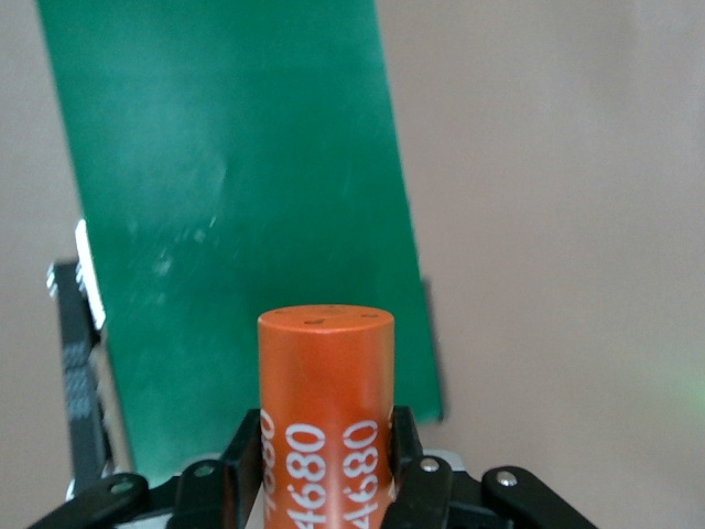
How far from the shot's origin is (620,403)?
34.2 centimetres

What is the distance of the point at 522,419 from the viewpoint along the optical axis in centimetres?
32.0

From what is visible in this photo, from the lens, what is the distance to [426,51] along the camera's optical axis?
0.978 ft

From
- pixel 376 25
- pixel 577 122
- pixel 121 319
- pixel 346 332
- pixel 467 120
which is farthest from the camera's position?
pixel 577 122

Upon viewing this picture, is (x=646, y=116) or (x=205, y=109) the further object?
(x=646, y=116)

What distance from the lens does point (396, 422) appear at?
145 millimetres

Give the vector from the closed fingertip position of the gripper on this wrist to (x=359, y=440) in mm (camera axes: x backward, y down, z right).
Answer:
(37, -11, 11)

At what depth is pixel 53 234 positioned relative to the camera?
0.784 feet

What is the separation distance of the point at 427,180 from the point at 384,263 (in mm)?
108

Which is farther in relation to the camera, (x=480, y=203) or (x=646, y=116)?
(x=646, y=116)

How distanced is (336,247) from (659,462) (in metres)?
0.342

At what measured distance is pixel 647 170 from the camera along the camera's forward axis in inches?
13.69

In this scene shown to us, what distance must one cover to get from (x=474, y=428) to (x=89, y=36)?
321 mm

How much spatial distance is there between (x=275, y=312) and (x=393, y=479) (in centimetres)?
7.1

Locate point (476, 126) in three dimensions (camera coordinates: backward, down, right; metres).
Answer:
(-0.309, -0.104, 0.087)

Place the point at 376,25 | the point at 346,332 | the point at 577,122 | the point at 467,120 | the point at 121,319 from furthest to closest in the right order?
the point at 577,122 > the point at 467,120 > the point at 376,25 > the point at 121,319 > the point at 346,332

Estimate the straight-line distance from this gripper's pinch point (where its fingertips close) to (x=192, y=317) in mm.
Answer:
83

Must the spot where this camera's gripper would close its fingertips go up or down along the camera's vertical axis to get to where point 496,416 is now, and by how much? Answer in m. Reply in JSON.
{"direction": "down", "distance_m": 0.046}

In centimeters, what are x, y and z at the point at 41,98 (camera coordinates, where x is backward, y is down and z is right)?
(-23.7, -9.6, -17.6)

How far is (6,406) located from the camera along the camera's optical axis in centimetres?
23.3

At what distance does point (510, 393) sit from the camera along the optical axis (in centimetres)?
31.7

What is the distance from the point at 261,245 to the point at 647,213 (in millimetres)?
321

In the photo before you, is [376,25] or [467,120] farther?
[467,120]

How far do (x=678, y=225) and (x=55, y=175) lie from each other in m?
0.457

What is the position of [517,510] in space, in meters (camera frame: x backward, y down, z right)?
(-0.096, 0.054, 0.036)

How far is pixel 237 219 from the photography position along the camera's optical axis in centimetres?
20.0

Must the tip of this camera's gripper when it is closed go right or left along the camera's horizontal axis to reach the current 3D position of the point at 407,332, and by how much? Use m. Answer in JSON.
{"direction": "right", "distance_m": 0.037}
